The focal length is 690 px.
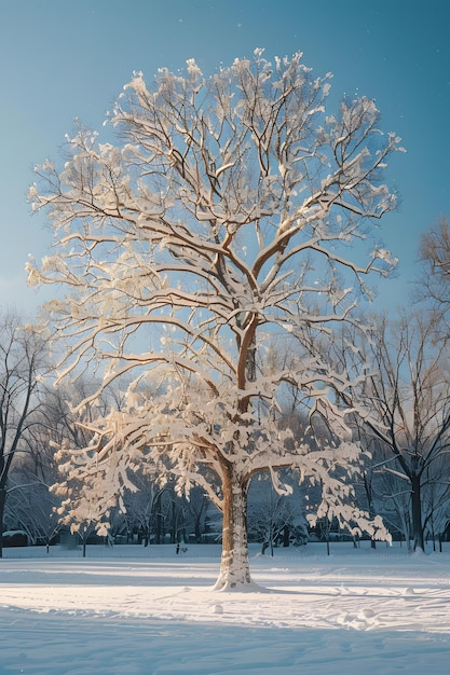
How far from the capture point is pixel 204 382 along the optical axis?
17.0 m

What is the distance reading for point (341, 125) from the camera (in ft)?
55.6

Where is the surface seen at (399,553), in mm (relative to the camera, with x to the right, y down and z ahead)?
(9734, 12048, 38406)

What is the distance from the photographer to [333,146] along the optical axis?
659 inches

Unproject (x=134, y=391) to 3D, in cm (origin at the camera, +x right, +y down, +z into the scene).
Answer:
(-250, 150, 1903)

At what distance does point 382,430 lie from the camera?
34.4 meters

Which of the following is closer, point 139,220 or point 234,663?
point 234,663

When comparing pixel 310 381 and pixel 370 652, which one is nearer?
pixel 370 652

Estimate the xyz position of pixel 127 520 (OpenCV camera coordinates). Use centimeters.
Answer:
(-829, 1560, 5884)

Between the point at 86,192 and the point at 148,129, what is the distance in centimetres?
224

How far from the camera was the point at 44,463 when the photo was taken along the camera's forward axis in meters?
56.2

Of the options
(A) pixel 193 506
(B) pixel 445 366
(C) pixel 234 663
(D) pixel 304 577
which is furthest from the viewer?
(A) pixel 193 506

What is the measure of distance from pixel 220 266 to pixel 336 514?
6.51 m

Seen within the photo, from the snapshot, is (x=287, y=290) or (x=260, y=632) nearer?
(x=260, y=632)

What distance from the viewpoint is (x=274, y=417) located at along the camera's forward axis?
1686 centimetres

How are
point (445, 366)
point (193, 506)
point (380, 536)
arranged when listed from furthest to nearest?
point (193, 506) → point (445, 366) → point (380, 536)

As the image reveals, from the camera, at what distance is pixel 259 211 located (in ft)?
50.9

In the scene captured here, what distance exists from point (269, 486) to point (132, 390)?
2888cm

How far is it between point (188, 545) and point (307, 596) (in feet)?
163

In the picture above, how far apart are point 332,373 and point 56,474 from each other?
129 ft

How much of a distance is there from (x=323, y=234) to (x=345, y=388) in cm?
381

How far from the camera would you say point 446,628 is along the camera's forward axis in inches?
356

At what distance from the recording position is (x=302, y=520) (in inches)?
1866
